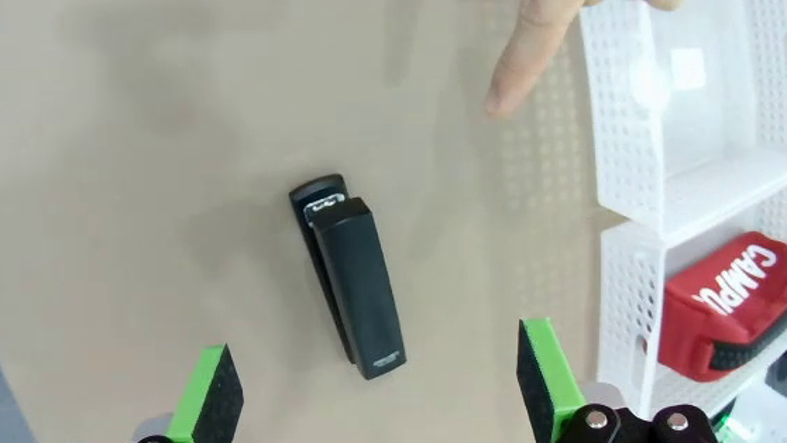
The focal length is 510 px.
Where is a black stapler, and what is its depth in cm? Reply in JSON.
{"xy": [337, 223], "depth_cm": 24.3}
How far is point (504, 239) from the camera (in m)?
0.339
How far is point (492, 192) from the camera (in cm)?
33.0
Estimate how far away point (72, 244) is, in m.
0.261
